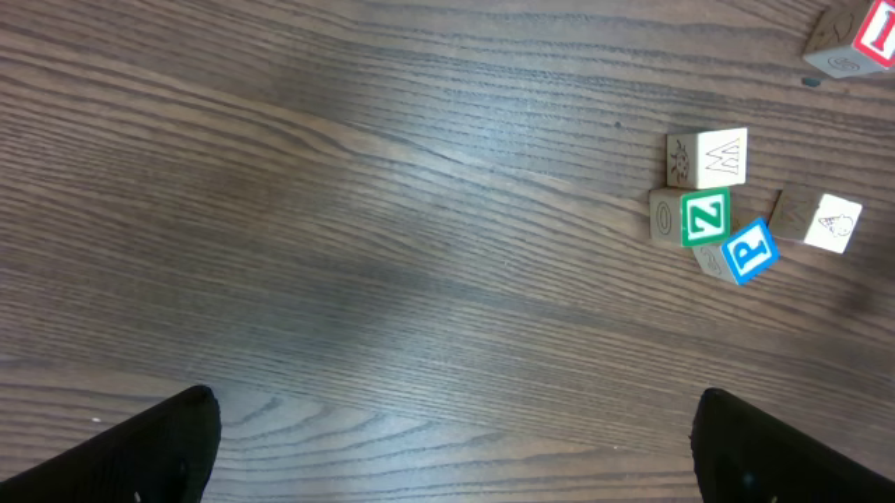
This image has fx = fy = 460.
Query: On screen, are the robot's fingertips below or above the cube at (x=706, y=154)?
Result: In the camera image, the robot's fingertips are below the cube at (x=706, y=154).
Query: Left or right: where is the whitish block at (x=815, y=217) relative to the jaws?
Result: Looks like right.
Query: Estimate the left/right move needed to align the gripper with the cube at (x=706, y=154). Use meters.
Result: Maybe 0.139 m right.
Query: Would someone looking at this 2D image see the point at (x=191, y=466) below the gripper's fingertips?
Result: Yes.
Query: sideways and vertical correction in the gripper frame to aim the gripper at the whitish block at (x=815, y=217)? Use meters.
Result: It's 0.214 m right and 0.024 m down.
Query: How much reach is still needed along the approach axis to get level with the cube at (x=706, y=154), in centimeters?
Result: 17.1 cm or so.
